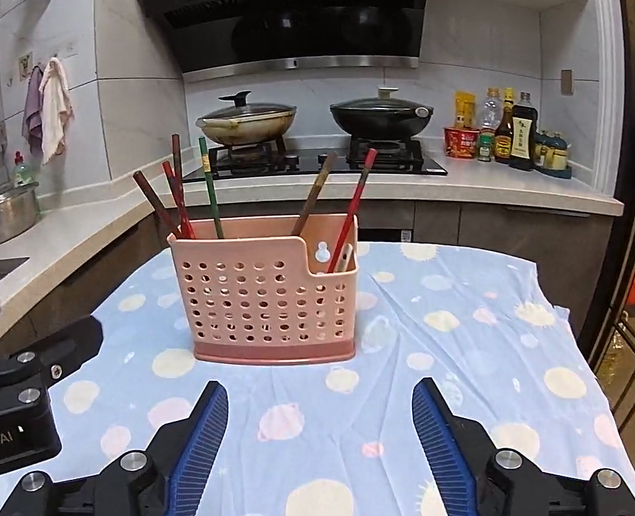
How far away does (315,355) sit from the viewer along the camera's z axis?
389 millimetres

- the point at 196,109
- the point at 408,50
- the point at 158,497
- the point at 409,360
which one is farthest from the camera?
the point at 196,109

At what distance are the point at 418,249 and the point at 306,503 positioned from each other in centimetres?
47.4

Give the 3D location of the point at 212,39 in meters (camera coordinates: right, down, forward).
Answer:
(-0.376, -0.805, 1.133)

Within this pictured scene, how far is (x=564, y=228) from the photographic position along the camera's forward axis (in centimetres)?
85.6

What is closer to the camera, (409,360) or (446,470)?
(446,470)

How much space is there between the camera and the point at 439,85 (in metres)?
1.26

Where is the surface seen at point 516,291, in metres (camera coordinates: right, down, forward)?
(0.306, 0.045, 0.507)

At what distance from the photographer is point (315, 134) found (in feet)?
4.55

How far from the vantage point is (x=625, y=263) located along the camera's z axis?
0.83 meters

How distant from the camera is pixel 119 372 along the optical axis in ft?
1.22

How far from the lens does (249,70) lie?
1.25 metres

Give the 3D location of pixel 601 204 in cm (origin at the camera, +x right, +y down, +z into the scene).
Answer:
(79.3, -17.6, 80.2)

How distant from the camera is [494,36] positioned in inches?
44.89

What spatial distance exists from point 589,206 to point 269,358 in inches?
37.20

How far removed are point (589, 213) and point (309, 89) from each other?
1.05 metres

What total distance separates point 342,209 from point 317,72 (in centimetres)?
70.5

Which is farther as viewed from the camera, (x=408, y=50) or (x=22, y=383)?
(x=408, y=50)

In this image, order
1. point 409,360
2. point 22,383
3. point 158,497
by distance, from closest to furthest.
point 158,497, point 22,383, point 409,360

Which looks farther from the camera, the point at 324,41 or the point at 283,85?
the point at 283,85

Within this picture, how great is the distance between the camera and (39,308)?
1.673ft

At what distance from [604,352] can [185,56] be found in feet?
5.96

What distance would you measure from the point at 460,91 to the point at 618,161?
0.67 metres
